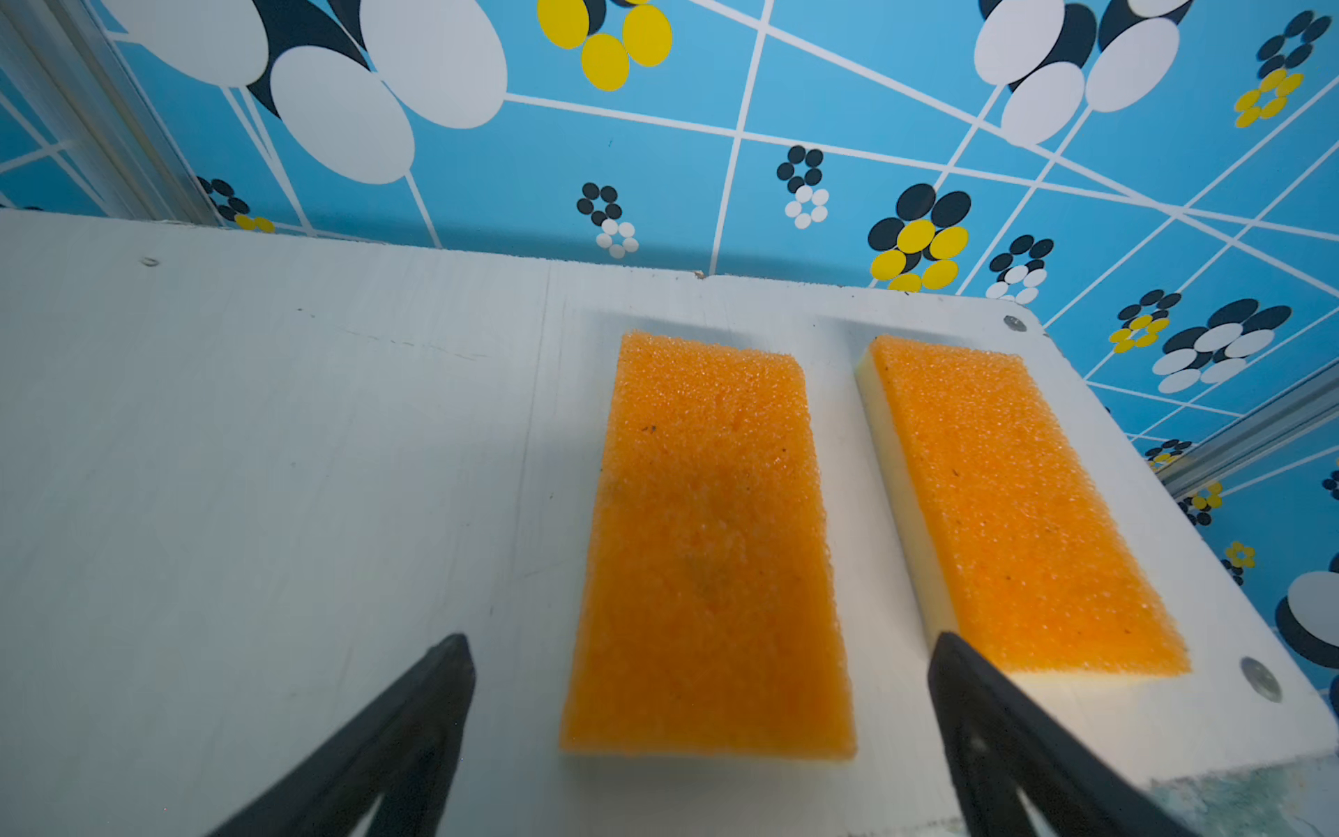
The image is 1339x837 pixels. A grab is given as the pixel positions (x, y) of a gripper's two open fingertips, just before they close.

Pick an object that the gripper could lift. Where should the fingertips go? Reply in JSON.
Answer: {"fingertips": [[563, 504], [838, 535]]}

